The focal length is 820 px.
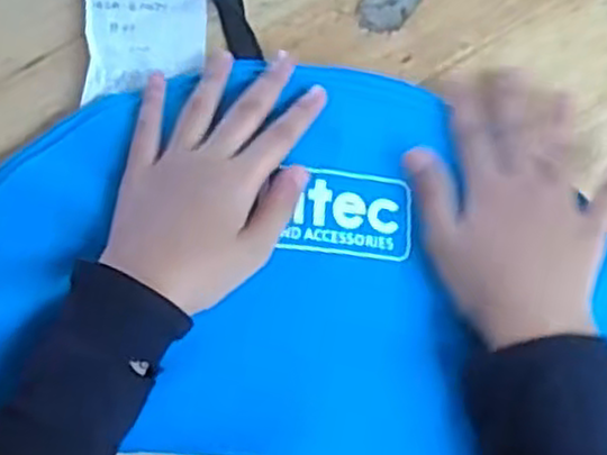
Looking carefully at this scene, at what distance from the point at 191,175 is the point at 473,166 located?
160 mm

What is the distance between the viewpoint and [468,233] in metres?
0.451

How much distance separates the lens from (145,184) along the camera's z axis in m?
0.449

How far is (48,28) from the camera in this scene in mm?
525

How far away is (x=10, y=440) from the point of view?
1.203 feet

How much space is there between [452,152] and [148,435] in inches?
9.24

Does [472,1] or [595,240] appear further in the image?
[472,1]

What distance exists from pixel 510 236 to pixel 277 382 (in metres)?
0.148

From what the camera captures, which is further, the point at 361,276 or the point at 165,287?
the point at 361,276

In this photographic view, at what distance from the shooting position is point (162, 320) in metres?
0.405

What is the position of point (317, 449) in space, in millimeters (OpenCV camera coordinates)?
(7, 122, 440)

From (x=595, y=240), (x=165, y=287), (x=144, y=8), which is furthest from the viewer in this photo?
(x=144, y=8)

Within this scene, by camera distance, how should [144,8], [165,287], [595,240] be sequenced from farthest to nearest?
[144,8] → [595,240] → [165,287]

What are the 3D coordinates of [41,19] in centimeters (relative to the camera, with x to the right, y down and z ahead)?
(-16.8, -13.2, 52.5)

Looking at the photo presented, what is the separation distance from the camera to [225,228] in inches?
17.07

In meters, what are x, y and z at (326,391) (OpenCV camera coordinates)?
(0.012, 0.091, 0.444)

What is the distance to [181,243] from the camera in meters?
0.418

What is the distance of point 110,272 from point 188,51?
17.2 cm

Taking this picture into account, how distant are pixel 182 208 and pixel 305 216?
0.073 meters

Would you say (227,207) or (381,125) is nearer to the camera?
(227,207)

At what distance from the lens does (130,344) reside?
1.299ft

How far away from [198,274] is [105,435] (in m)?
0.094

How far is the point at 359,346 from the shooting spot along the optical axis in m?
0.449
